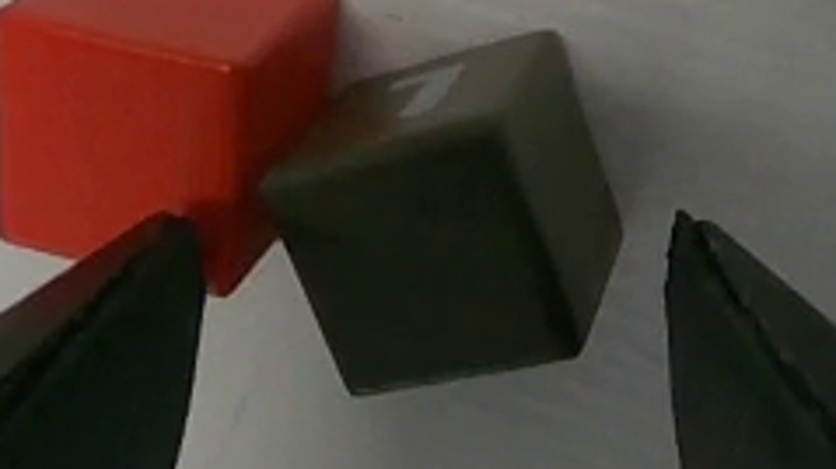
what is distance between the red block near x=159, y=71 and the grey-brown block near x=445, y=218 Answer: Approx. 3.4 centimetres.
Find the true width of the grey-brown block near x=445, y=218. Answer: Approx. 3.8 centimetres.
